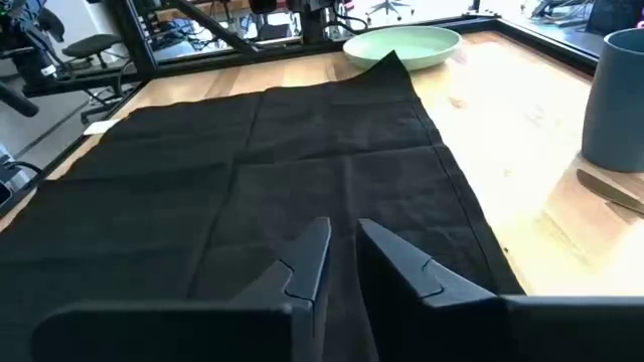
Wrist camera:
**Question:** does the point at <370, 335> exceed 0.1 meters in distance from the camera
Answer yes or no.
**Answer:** Yes.

